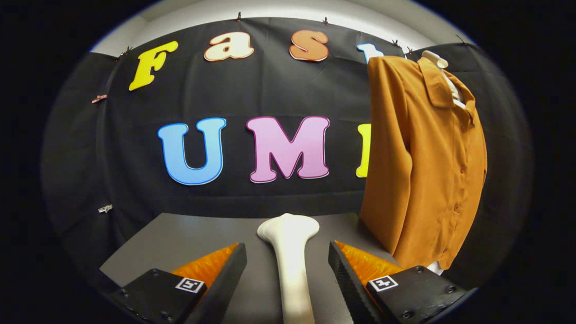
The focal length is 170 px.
* **orange-brown button-up shirt (x, y):** <425, 161>
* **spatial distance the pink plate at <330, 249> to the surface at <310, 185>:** no pink plate in view
